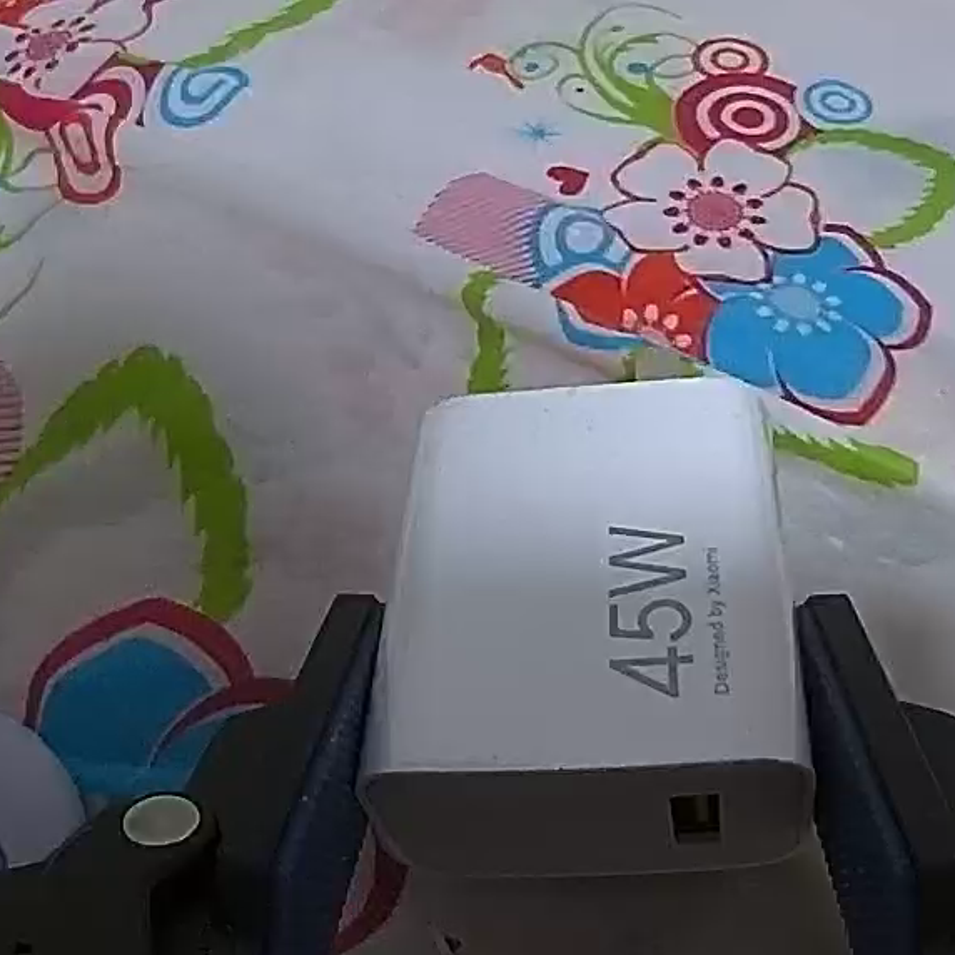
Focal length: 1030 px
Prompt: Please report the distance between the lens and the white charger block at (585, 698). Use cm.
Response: about 9.7 cm

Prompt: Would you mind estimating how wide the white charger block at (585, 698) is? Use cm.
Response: about 4.3 cm

